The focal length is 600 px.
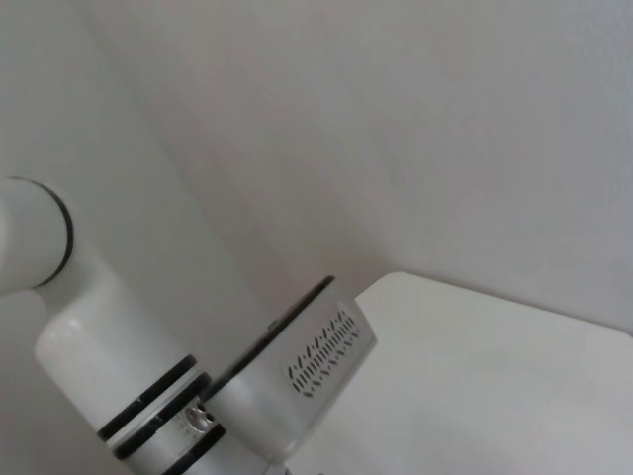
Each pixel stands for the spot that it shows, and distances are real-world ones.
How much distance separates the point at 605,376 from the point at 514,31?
0.279 metres

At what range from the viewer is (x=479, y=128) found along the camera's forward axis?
47.6 centimetres

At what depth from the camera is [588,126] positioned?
0.400 meters

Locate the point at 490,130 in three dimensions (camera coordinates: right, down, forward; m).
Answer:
(0.130, -0.085, 0.469)

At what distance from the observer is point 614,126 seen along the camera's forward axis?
15.22 inches

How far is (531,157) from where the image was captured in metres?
0.454

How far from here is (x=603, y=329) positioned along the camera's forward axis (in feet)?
1.710

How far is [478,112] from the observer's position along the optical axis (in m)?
0.467

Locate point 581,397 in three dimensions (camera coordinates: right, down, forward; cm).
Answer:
(20.4, 12.5, 47.8)

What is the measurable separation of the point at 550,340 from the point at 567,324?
0.022 meters

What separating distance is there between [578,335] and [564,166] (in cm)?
17.6

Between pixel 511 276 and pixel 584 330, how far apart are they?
0.076m

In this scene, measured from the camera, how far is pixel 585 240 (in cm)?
46.8

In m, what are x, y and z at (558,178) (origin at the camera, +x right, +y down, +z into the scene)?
(0.174, -0.045, 0.447)

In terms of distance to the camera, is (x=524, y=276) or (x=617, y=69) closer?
(x=617, y=69)

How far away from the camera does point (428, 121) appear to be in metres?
0.516

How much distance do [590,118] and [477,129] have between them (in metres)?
0.099

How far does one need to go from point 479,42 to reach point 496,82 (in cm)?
3.1

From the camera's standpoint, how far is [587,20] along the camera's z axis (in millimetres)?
359

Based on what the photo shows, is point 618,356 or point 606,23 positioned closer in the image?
point 606,23

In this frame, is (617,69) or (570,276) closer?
(617,69)
